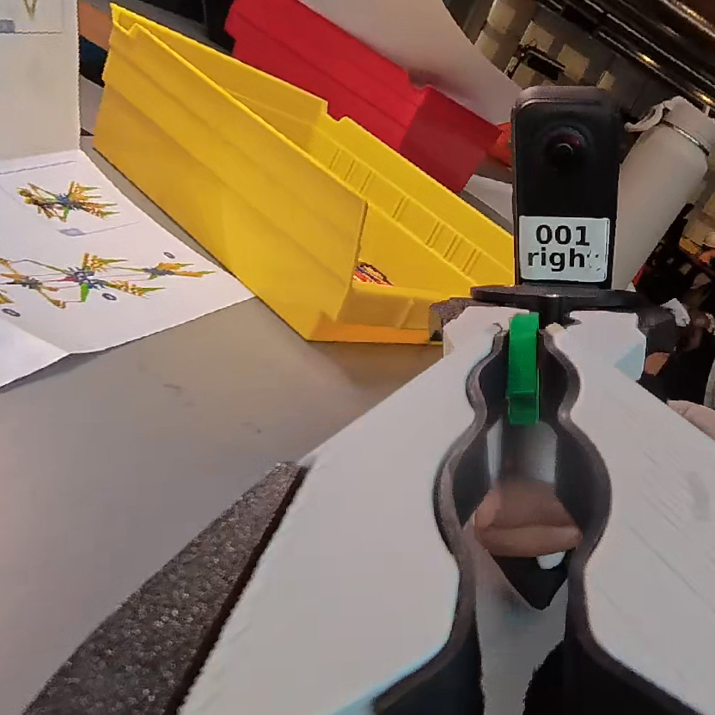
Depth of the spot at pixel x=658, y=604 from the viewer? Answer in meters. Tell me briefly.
0.068 m from the camera.

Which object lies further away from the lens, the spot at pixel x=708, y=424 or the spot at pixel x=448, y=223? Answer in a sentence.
The spot at pixel x=448, y=223 is further.

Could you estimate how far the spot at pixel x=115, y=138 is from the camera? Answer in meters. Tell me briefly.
Approximately 0.589 m.

